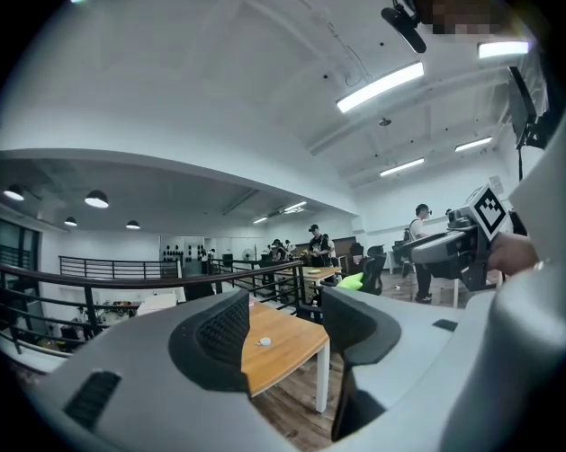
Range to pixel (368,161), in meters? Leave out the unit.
3.38
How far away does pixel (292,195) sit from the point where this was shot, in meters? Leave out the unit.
2.35
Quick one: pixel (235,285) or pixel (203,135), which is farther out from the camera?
pixel (235,285)
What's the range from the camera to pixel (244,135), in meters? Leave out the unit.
1.78
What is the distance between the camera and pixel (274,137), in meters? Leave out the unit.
2.23
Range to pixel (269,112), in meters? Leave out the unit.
2.08
